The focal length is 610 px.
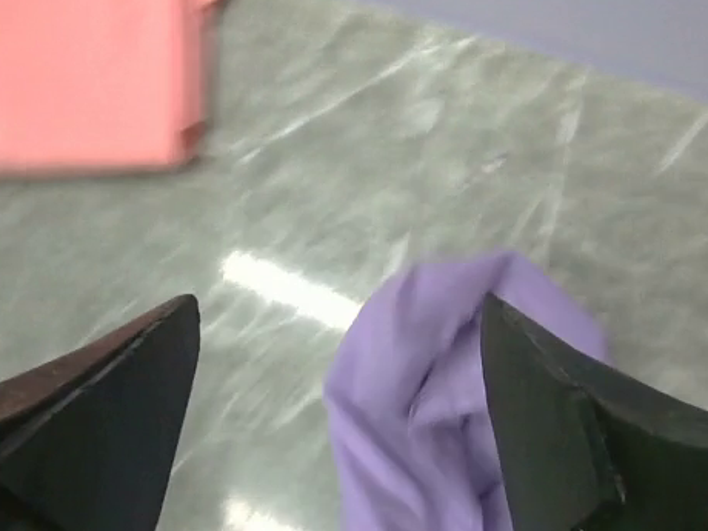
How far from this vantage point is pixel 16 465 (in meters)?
0.073

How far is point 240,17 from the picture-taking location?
501 millimetres

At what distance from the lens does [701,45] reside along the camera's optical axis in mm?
370

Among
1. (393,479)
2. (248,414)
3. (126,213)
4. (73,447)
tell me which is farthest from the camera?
(126,213)

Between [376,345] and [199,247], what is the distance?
0.518 feet

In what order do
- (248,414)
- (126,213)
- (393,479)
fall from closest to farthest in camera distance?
(393,479)
(248,414)
(126,213)

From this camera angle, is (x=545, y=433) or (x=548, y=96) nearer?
(x=545, y=433)

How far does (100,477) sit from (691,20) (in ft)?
1.310

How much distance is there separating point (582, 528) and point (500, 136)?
0.384 meters

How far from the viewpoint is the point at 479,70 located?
44.9 cm

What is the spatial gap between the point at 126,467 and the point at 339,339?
327mm

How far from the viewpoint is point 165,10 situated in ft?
1.553

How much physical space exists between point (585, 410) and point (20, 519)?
0.238 ft

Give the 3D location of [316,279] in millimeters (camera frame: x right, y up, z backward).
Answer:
(-28, -10, -443)

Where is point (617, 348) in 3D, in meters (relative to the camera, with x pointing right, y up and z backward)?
(0.171, -0.054, -0.392)

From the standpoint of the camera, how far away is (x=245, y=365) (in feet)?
1.446

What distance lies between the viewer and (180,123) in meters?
0.457

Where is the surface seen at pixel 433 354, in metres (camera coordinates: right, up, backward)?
(0.053, -0.060, -0.409)

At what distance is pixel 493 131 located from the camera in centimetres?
43.8

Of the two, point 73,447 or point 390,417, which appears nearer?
point 73,447

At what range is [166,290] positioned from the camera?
465mm

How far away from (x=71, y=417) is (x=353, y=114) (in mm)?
403

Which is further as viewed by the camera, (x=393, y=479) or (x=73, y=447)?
(x=393, y=479)
